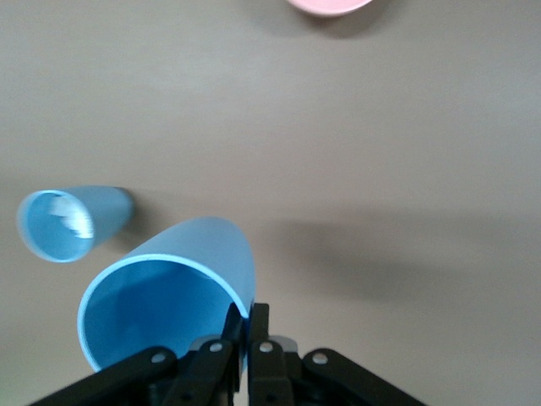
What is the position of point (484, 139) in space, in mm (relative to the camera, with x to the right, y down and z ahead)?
(245, -74, 374)

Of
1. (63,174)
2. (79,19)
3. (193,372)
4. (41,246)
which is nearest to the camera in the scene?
(193,372)

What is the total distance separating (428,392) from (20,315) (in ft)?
1.995

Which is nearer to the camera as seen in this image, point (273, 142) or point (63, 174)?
point (273, 142)

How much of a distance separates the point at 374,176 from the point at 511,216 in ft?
0.563

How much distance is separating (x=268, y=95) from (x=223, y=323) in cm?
27.9

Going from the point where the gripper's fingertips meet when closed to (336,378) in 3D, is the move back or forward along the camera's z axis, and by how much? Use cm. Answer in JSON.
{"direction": "back", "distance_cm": 6.5}

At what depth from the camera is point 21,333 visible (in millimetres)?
498

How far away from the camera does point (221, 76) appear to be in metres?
0.388

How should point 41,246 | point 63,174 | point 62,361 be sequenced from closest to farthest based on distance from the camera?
point 41,246 < point 63,174 < point 62,361

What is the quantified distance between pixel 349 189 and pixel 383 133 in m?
0.077

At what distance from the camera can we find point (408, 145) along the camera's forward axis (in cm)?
38.4

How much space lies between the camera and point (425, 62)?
36.3 cm

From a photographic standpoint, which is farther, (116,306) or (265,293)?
(265,293)

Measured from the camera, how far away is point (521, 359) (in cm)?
42.7

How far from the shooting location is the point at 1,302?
48.9 centimetres

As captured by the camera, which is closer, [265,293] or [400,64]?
[400,64]

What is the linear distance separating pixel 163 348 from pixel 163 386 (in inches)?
0.52

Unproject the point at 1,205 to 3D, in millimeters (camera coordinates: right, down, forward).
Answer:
(-381, 1, 455)

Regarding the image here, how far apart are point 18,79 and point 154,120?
0.608ft

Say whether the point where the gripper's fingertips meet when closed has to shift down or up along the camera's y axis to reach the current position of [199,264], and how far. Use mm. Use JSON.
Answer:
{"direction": "up", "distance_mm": 33}

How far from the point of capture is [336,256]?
422 millimetres

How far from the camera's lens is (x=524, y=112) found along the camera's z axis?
0.364 metres

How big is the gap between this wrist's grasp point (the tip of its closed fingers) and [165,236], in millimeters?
65

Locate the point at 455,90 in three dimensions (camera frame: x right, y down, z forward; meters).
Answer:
(0.206, -0.128, 0.366)

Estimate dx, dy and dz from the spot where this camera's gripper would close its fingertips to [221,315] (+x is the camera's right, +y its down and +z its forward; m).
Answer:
(-0.021, 0.009, 0.038)

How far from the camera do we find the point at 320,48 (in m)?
0.370
